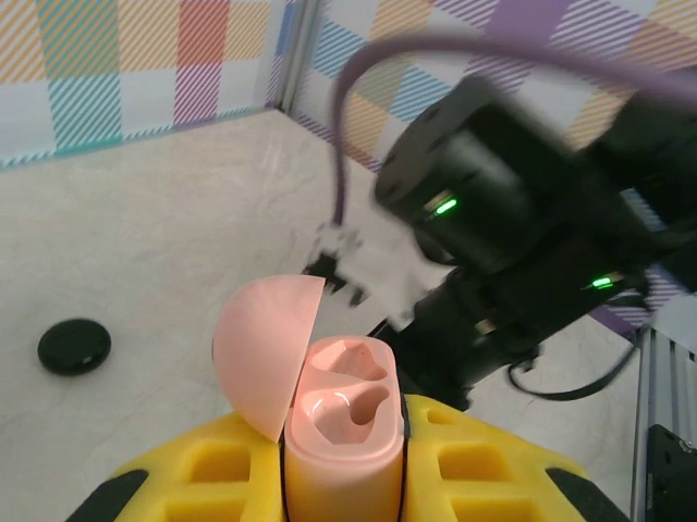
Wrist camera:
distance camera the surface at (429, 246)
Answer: about 193 mm
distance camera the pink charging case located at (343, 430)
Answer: about 76 mm
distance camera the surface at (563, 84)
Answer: about 592 mm
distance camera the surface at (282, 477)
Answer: about 69 mm
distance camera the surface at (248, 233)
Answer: about 515 mm
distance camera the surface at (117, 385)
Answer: about 335 mm
